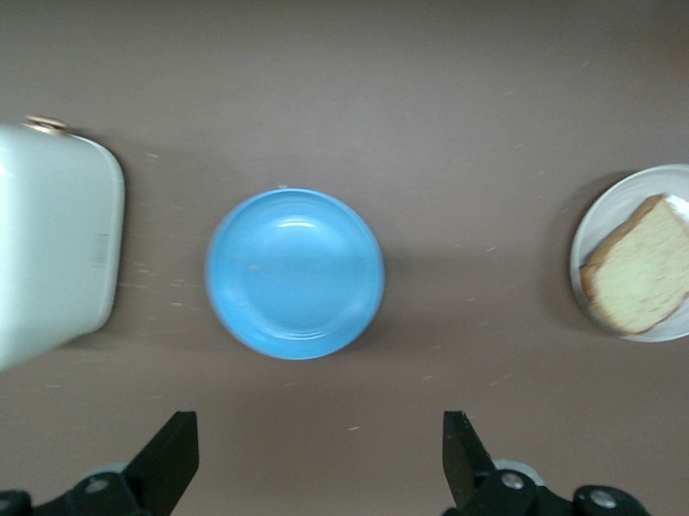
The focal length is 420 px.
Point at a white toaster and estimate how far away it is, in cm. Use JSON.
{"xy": [60, 182], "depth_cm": 38.1}
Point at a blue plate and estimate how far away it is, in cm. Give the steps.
Position in the image: (295, 274)
Edge pixels: (207, 274), (383, 274)
Apparent size = 383 - 207 = 176 px
Physical size: about 20.2 cm
Distance from the camera = focal length * physical size / apparent size = 420 * 20.2 / 176 = 48.2 cm
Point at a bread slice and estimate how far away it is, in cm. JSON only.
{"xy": [635, 276], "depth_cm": 45.7}
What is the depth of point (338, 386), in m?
0.523
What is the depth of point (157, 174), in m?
0.486
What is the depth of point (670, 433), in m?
0.521
